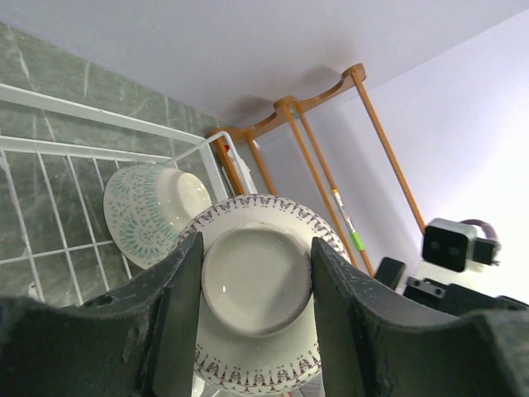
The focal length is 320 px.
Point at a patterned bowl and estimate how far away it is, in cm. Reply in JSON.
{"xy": [151, 200], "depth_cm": 28.8}
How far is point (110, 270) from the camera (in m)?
0.328
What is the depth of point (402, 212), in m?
0.740
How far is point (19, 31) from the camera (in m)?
0.345
